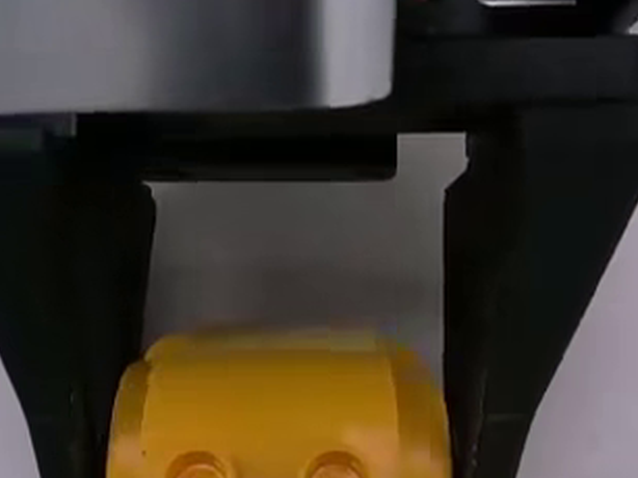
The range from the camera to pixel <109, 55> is seven centimetres.
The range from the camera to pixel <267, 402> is ten centimetres.
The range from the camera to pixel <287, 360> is eleven centimetres.
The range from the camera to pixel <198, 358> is eleven centimetres.
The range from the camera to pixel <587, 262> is eleven centimetres.
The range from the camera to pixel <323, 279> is eighteen centimetres.
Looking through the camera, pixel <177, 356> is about eleven centimetres away.
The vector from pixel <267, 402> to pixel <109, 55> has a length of five centimetres.
